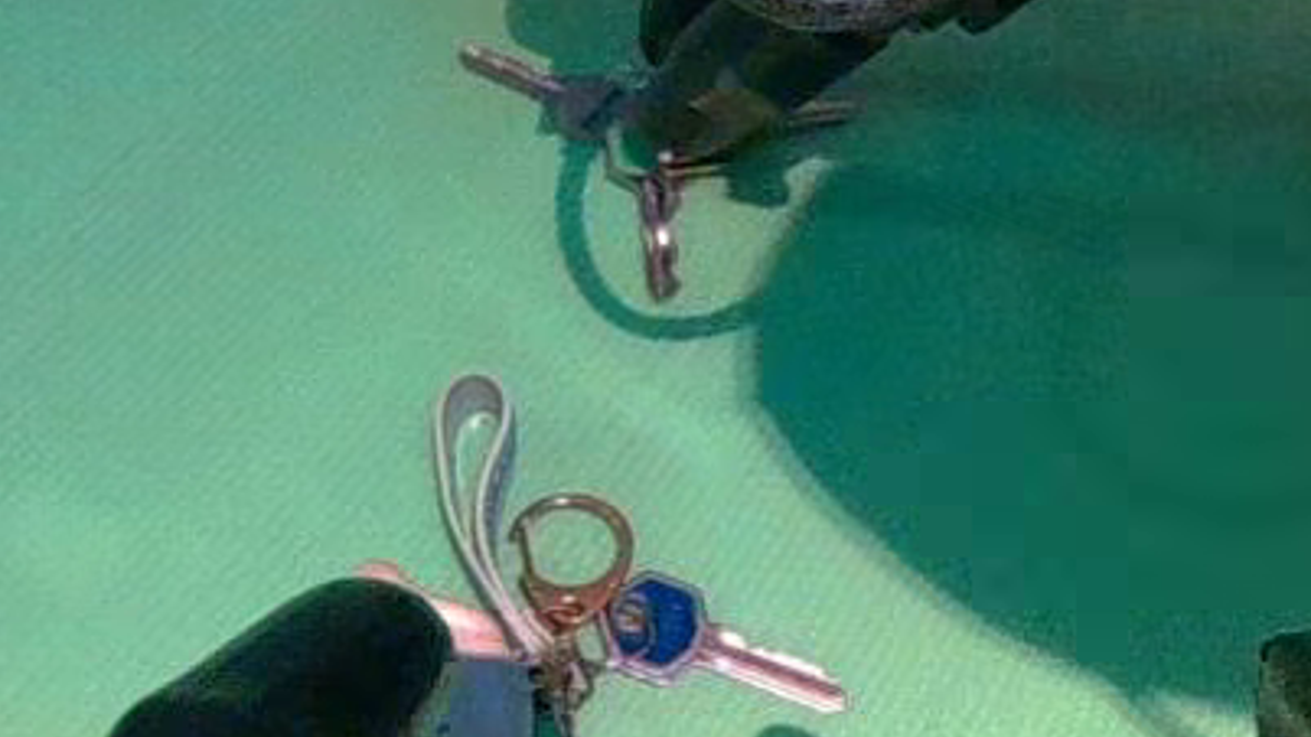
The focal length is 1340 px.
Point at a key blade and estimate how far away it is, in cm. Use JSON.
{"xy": [794, 679], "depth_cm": 23.8}
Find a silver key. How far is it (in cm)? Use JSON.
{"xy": [663, 637], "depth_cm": 23.9}
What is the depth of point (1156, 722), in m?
0.241
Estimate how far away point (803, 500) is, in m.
0.254
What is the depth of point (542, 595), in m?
0.239
